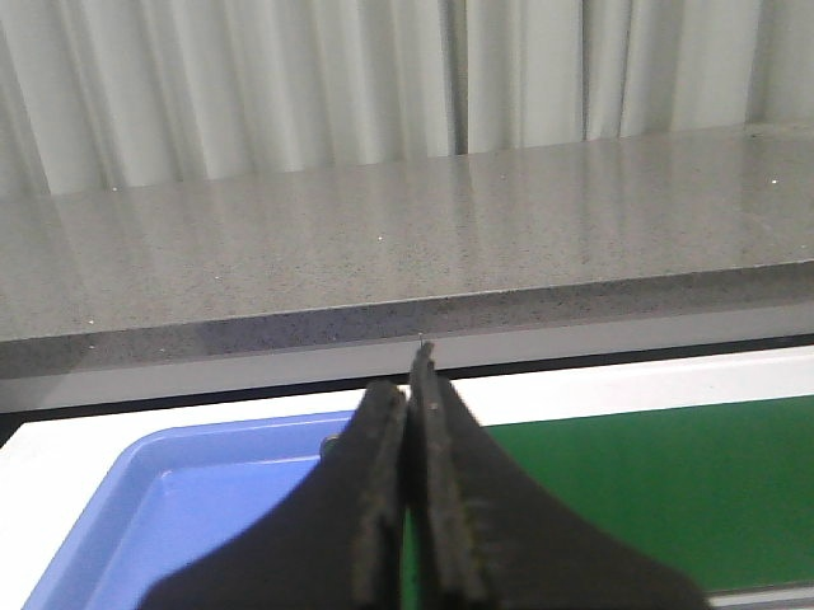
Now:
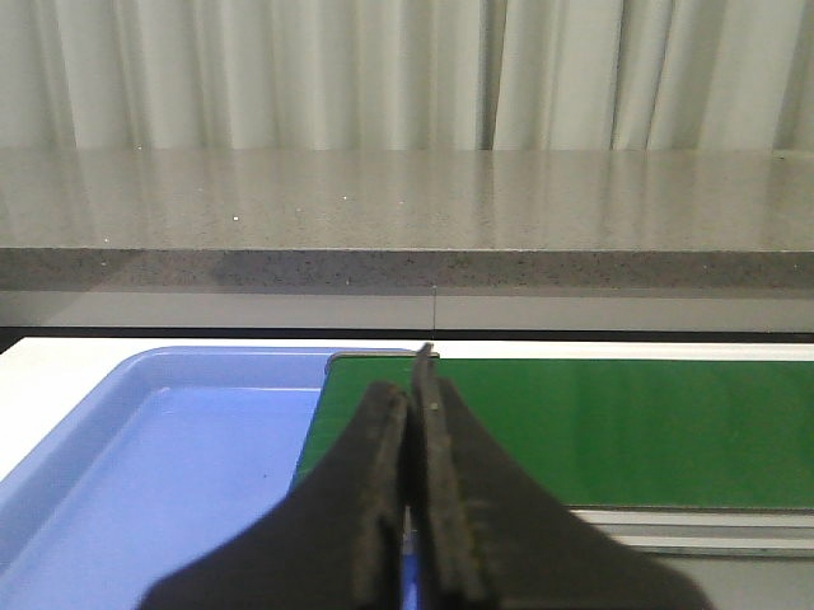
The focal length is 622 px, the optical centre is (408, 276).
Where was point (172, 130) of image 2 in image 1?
[145, 166]
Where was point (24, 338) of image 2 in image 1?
[23, 425]
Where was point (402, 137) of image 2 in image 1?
[376, 150]
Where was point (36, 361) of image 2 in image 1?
[38, 451]
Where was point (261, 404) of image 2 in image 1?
[262, 481]
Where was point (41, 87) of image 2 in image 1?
[7, 136]
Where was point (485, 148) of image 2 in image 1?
[459, 151]
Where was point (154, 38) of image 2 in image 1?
[115, 77]
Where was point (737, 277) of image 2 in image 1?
[713, 296]
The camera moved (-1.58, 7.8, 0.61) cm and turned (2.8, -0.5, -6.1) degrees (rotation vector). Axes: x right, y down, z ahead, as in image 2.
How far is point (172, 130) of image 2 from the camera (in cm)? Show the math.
In image 1: (145, 166)
Lens distortion: small
Without the rotation = (145, 166) rotated by (-2.8, 0.5, 6.1) degrees = (165, 171)
Shift in y = 171 - 130 = 41 px
Pixels from centre = 171 - 276 = -105 px
Depth = (focal length * move down - pixels from centre * move ahead) / shift = (622 * 7.8 - (-105) * 0.61) / 41 = (4851.6 - (-64.05)) / 41 = 4915.65 / 41 = 119.9 cm
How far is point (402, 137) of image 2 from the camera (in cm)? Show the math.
In image 1: (376, 150)
Lens distortion: small
Without the rotation = (376, 150) rotated by (-2.8, 0.5, 6.1) degrees = (394, 179)
Shift in y = 179 - 137 = 42 px
Pixels from centre = 179 - 276 = -97 px
Depth = (focal length * move down - pixels from centre * move ahead) / shift = (622 * 7.8 - (-97) * 0.61) / 42 = (4851.6 - (-59.17)) / 42 = 4910.77 / 42 = 116.9 cm
